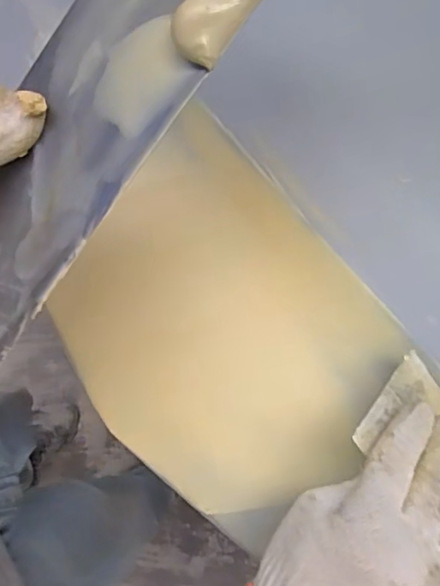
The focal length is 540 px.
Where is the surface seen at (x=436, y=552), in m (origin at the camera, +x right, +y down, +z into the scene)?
(0.116, 0.137, 0.302)

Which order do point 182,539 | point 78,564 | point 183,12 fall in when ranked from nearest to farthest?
point 183,12 < point 78,564 < point 182,539

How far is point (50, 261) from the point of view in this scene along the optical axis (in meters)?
0.272

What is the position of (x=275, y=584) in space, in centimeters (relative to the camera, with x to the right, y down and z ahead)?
(3.1, 16.1, 31.8)

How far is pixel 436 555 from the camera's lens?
0.300 meters

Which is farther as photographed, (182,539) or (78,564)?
(182,539)

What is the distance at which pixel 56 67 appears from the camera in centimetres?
27.7

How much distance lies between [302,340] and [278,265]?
6.0 centimetres

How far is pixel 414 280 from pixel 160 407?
308mm

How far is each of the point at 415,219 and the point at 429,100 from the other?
0.402 ft

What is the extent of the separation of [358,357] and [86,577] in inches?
16.71

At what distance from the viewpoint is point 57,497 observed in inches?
29.70

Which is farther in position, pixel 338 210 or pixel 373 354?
pixel 338 210

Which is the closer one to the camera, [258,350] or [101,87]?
[101,87]

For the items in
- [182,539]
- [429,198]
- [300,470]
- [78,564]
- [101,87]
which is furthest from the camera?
[182,539]

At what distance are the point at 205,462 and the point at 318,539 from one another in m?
0.123

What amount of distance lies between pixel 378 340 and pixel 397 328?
0.052ft

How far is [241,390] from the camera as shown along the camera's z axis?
420 mm

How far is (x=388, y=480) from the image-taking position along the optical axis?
31.2cm

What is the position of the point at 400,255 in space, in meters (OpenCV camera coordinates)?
(0.190, -0.042, 0.566)

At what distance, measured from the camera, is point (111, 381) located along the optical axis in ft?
1.394

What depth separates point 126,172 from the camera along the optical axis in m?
0.255

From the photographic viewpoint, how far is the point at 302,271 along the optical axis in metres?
0.411
